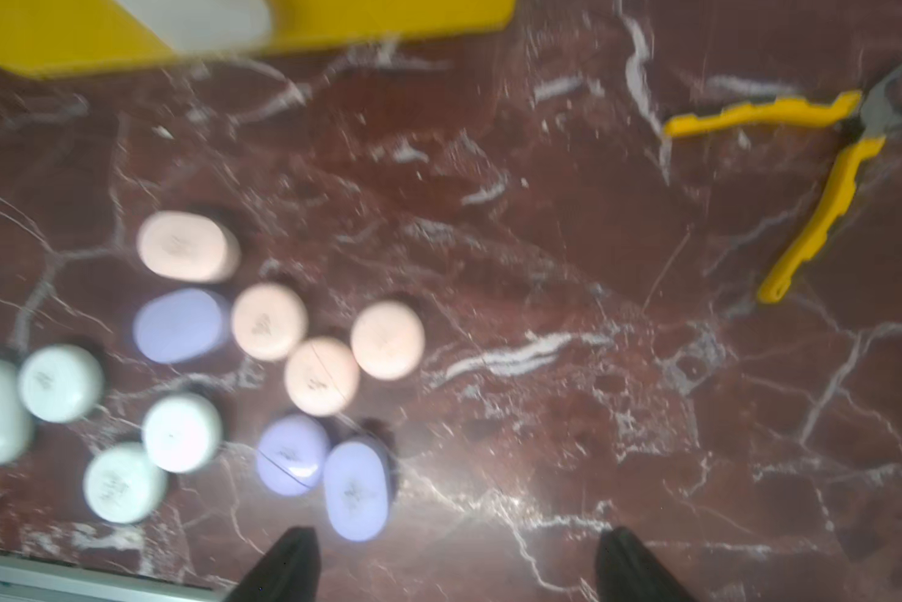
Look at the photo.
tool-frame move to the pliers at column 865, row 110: 269 millimetres right, 78 millimetres up, 237 millimetres forward
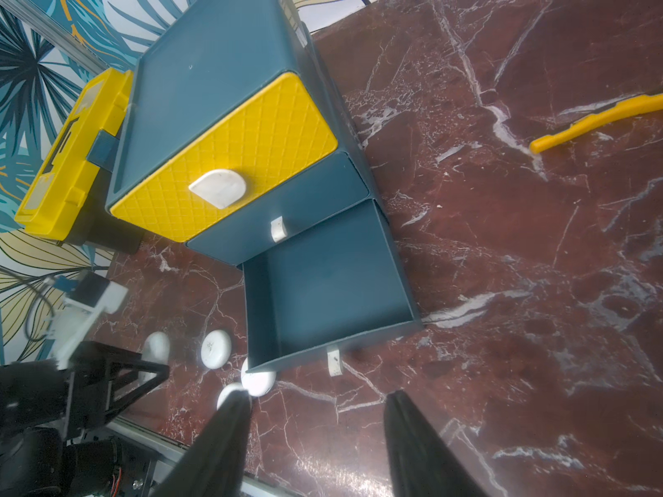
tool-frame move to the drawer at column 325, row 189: 9 millimetres right, 15 millimetres up, 190 millimetres forward
